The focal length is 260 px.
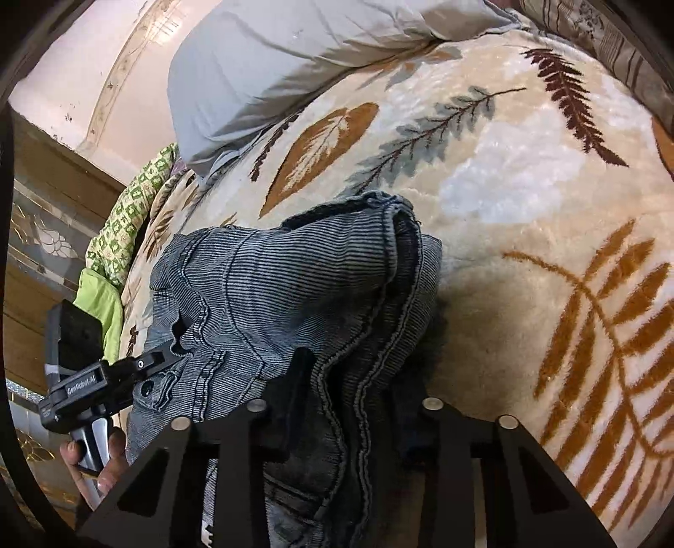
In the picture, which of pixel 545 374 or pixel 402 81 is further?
pixel 402 81

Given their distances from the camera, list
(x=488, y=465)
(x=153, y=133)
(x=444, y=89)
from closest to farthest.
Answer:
1. (x=488, y=465)
2. (x=444, y=89)
3. (x=153, y=133)

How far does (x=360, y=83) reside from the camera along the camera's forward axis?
281 millimetres

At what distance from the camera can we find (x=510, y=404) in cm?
8.4

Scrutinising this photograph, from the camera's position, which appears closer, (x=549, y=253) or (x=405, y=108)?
(x=549, y=253)

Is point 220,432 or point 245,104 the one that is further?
point 245,104

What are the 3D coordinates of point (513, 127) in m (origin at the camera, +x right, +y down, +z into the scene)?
(0.127, -0.118, 0.133)

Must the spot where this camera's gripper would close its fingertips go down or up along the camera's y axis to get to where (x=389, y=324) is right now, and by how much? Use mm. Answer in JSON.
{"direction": "up", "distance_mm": 22}

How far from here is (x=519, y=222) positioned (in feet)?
0.366

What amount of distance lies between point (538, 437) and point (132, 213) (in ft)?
2.938

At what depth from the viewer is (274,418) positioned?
0.235ft

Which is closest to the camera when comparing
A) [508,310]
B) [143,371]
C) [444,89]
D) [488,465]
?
[488,465]

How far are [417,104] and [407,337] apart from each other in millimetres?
228

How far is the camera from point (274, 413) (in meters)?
0.074

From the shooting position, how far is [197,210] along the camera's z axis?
1.359 feet

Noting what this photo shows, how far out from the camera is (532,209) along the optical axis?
10.9cm

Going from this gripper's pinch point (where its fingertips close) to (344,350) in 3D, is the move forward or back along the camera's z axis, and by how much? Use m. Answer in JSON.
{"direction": "back", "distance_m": 0.029}

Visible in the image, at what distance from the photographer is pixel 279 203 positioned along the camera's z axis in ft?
0.839

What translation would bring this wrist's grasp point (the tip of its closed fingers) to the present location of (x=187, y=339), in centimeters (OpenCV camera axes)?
(-11.0, -0.1, 3.0)

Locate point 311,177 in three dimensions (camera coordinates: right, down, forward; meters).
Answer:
(-0.030, -0.111, 0.242)

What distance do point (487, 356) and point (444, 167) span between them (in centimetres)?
12.7

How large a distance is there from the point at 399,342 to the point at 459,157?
13.7cm

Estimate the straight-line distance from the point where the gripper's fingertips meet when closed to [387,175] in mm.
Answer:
138

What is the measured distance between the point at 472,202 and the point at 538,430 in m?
0.125

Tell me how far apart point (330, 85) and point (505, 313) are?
0.397 meters

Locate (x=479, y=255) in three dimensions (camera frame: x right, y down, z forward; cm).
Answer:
(7.1, -1.7, 12.0)

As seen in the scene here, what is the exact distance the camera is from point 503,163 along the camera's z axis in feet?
0.425
